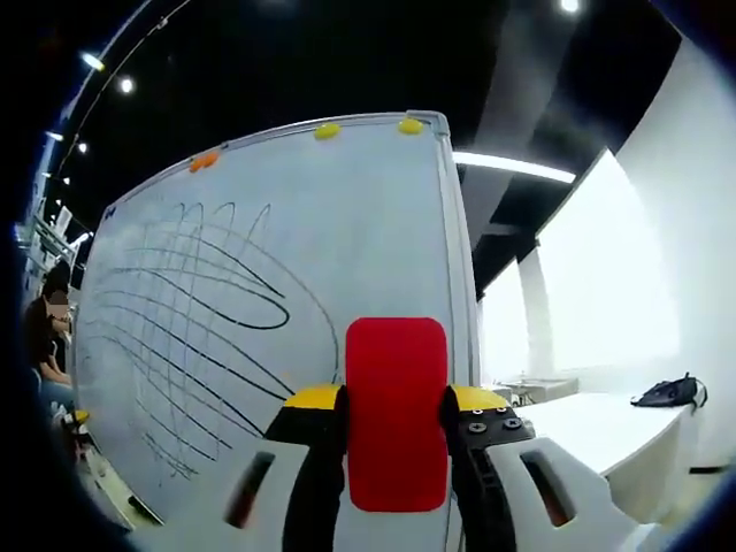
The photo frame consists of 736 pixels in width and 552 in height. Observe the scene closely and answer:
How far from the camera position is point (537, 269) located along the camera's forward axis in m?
2.847

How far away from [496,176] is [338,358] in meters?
2.467

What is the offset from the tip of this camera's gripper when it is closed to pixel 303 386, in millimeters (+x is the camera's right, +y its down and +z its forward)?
(-73, 22, 26)

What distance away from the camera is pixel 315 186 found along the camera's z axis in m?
0.215

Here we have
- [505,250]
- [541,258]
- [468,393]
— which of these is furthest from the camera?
[505,250]

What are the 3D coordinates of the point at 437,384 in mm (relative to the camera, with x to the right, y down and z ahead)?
(22, 48, 102)

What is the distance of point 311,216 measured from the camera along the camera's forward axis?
0.203m

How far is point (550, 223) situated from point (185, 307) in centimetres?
334.5

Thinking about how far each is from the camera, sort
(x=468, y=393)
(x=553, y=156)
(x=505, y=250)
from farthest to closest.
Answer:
(x=505, y=250), (x=553, y=156), (x=468, y=393)

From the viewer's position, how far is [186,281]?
0.188 metres

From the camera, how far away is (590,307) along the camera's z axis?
1816mm

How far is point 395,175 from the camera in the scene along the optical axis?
0.217m

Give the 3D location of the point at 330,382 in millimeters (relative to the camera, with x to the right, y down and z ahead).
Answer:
(-41, 72, 155)

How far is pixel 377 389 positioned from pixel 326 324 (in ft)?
0.265

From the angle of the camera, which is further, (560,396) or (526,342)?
(526,342)

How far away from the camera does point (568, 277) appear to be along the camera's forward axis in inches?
86.99

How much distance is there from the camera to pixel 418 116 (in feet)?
0.805

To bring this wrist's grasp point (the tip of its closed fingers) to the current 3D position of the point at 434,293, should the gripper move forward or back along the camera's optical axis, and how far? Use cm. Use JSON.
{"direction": "forward", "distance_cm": 4.6}

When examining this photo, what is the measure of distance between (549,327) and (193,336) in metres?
3.221

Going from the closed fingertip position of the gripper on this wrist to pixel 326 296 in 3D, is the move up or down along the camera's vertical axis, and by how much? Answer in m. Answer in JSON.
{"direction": "up", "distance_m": 0.043}

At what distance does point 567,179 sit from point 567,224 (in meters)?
0.645

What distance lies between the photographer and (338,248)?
0.622ft

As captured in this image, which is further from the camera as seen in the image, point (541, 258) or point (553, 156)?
point (541, 258)

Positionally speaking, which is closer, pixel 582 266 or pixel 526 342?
pixel 582 266

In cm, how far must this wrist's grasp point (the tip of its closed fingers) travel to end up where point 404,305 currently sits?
5.7

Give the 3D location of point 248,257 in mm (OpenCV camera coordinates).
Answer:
(-126, -20, 191)

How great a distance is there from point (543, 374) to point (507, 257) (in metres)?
2.043
